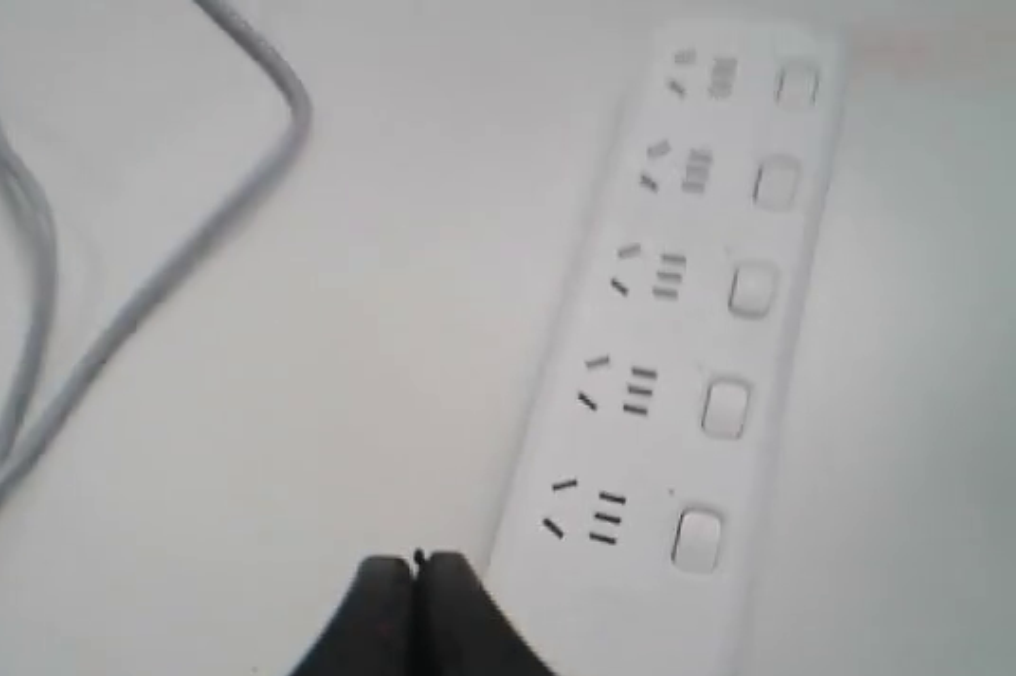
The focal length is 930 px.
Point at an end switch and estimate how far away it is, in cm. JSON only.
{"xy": [694, 540], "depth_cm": 26.7}
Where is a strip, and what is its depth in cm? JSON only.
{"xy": [694, 362], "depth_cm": 28.8}
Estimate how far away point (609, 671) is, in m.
0.258
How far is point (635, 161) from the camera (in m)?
0.322
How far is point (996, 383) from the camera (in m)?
0.292
